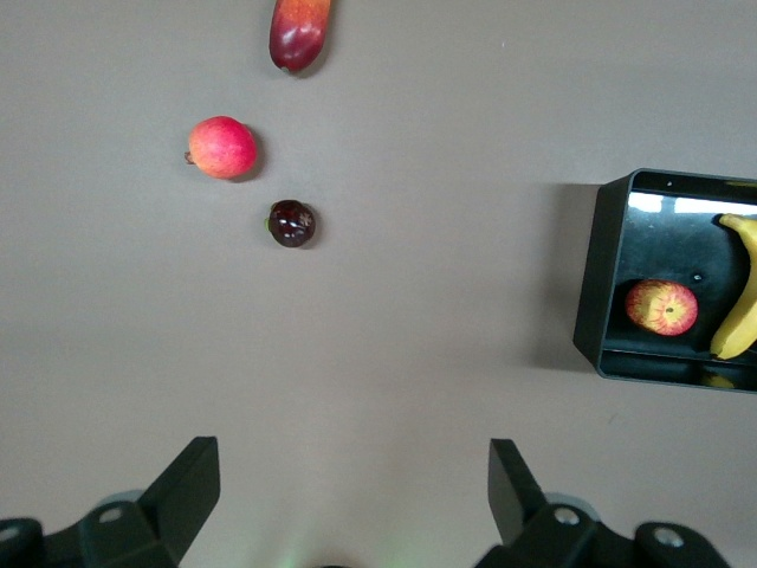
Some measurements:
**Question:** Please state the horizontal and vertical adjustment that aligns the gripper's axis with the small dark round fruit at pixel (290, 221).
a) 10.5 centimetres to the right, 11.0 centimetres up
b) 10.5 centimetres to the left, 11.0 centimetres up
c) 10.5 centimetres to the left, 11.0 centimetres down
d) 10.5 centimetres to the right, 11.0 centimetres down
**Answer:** b) 10.5 centimetres to the left, 11.0 centimetres up

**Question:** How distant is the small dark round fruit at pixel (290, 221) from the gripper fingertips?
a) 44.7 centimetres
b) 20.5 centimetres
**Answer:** a) 44.7 centimetres

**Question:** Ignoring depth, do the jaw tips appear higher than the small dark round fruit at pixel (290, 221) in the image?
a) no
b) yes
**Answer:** a) no

